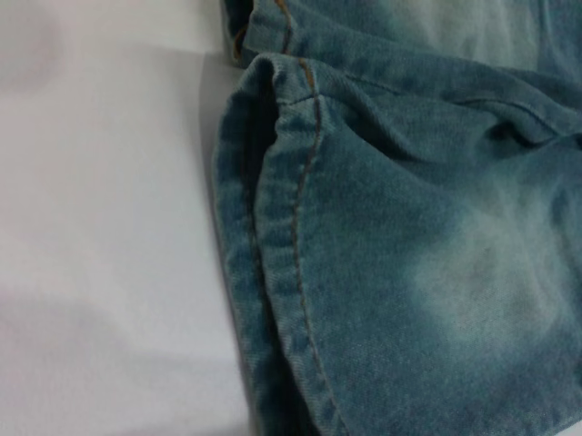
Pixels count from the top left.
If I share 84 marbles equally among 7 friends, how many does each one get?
Each friend gets 12 marbles.
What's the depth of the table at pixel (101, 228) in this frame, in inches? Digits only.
6.2
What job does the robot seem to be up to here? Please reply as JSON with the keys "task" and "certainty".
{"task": "handling or folding clothing", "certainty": "moderate"}
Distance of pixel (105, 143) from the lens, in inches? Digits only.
6.3
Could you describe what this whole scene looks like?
Blue denim clothing with faded patches and brownish stitching lies on a plain white surface. The fabric is folded and creased, and its stitched edges run down the middle of the view. The picture is a little soft and blurry.
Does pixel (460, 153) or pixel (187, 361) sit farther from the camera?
pixel (460, 153)
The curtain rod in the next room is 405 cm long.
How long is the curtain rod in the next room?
405 cm
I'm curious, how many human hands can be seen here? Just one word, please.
Zero
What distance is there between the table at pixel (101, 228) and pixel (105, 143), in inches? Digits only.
1.0
